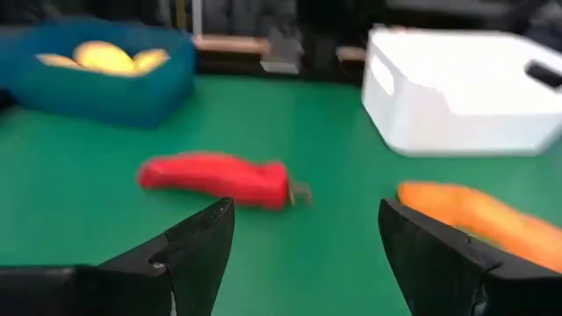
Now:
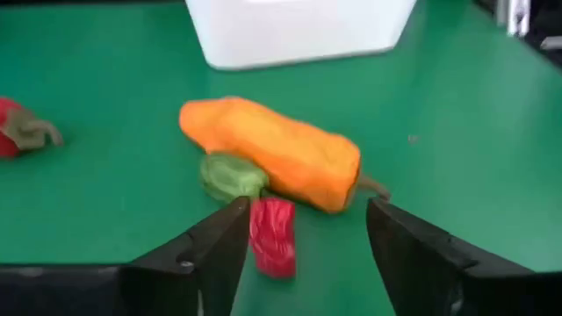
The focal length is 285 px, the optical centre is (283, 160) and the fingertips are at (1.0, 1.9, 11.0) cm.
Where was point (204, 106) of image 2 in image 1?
[432, 188]
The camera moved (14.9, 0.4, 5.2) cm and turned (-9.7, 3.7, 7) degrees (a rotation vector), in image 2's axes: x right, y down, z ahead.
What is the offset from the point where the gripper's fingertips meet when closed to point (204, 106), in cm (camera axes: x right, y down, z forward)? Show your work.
Match in image 1: (432, 188)
Lens distortion: small
Corrected for the turn = (432, 188) rotated by (9.7, -3.7, -7) degrees = (409, 123)
Shift in x = 409 - 204 = 205 px
Pixels from centre = 409 - 283 = 126 px
Depth = (focal length · move right - pixels from centre · move ahead) / shift = (285 · 14.9 - 126 · 5.2) / 205 = (4246.5 - 655.2) / 205 = 3591.3 / 205 = 17.5 cm
Right of the camera = (x - centre x) · depth / focal length = (204 - 283) · 17.5 / 285 = -4.9 cm
Down from the camera = (y - centre y) · depth / focal length = (106 - 160) · 17.5 / 285 = -3.3 cm
From the fingertips = (right, down, depth) - fingertips = (-4.9, -3.3, 17.5) - (1.0, 1.9, 11.0) = (-5.9, -5.2, 6.5) cm
Would the fingertips close on that exact spot? no
